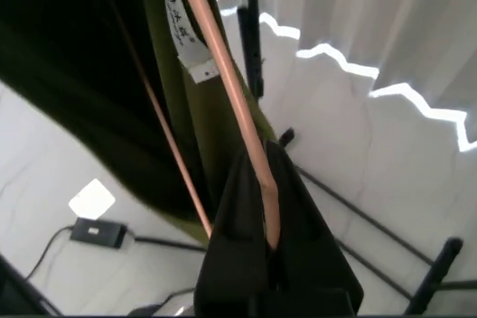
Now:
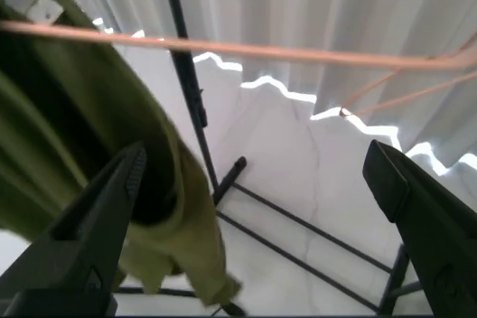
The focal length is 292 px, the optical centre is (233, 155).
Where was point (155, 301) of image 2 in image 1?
[195, 256]
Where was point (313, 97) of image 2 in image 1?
[375, 71]
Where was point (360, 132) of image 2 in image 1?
[421, 115]
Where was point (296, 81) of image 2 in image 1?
[358, 53]
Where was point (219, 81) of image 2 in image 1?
[274, 47]
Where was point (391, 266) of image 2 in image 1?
[434, 259]
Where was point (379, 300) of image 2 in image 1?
[415, 290]
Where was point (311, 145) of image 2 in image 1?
[364, 124]
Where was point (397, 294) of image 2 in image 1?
[435, 288]
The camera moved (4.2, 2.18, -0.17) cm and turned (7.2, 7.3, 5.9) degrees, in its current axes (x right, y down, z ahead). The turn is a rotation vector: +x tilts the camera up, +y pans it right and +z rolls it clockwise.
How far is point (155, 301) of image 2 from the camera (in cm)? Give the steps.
Match in image 1: (195, 256)
Lens distortion: small
With the camera's turn undone = (195, 256) rotated by (-7.2, -7.3, -5.9) degrees = (167, 308)
Disparity in x = 167 - 155 = 12 px
Pixels from centre = 167 - 233 = -66 px
Depth = (focal length * move right - pixels from centre * move ahead) / disparity = (292 * 4.2 - (-66) * (-0.17)) / 12 = (1226.4 - 11.22) / 12 = 1215.18 / 12 = 101.3 cm
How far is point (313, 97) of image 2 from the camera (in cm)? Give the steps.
Match in image 1: (375, 71)
Lens distortion: small
With the camera's turn undone = (375, 71) rotated by (-7.2, -7.3, -5.9) degrees = (321, 101)
Disparity in x = 321 - 313 = 8 px, too small to triangulate
Depth ≈ 138.3 cm
